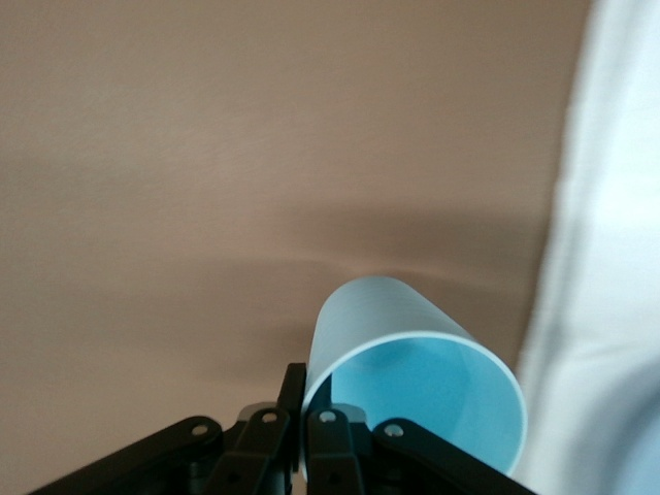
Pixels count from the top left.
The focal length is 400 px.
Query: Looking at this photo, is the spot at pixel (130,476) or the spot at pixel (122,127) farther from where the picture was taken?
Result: spot at pixel (122,127)
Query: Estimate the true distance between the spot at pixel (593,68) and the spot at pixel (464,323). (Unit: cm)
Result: 16.1
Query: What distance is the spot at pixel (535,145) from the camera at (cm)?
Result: 22.8
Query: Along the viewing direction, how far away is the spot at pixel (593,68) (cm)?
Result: 22.1
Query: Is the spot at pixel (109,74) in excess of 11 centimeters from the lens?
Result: Yep
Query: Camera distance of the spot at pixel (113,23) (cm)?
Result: 22.0
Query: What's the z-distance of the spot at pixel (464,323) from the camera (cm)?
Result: 24.4
